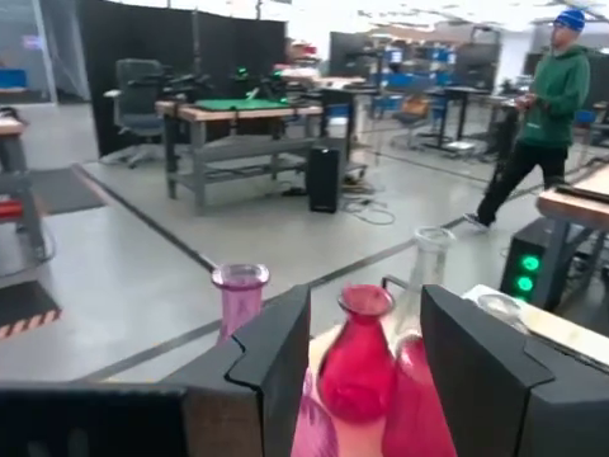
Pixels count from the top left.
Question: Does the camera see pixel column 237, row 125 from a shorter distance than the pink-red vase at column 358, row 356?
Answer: No.

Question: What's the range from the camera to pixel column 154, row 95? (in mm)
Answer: That's 4172 mm.

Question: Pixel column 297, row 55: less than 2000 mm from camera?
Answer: No.

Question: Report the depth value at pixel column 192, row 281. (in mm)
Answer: Depth: 2507 mm.

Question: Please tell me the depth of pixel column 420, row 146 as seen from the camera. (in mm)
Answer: Its depth is about 6061 mm.

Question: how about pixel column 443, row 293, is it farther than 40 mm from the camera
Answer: Yes.

